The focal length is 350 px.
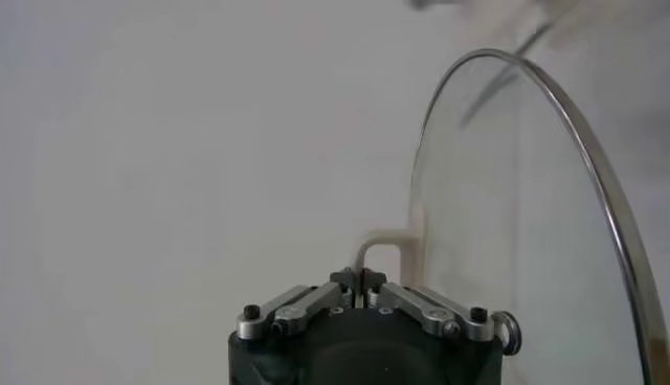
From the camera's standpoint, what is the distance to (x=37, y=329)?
1.781ft

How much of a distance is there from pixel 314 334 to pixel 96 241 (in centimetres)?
53.4

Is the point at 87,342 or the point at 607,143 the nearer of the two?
the point at 607,143

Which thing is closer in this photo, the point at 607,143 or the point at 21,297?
the point at 607,143

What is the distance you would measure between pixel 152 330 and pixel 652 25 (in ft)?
2.333

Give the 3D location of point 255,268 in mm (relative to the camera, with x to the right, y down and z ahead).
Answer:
(-122, 108, 531)

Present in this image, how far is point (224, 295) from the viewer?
0.532 metres

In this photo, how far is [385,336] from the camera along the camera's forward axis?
14.6cm

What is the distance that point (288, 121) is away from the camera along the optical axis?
1.735ft

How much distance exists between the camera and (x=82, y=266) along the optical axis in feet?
1.768

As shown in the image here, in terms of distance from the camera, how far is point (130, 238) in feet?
1.758

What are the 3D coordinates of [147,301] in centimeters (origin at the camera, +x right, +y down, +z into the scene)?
(-29.4, 16.2, 53.7)

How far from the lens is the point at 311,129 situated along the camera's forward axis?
0.528 meters

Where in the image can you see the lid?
(522, 221)

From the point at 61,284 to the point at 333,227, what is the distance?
0.440 metres

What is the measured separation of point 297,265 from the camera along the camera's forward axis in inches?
20.92

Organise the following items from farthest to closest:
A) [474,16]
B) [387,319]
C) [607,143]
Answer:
[474,16] > [607,143] > [387,319]

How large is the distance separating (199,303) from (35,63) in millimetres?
456
